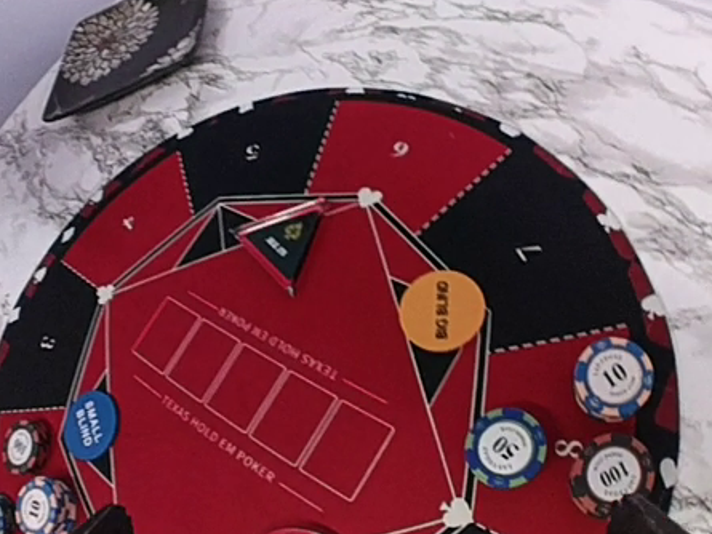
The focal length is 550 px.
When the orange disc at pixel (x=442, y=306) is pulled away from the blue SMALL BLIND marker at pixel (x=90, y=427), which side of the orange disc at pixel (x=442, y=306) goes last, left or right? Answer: Left.
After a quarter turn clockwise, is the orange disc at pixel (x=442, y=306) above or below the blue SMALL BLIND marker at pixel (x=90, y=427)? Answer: Below.
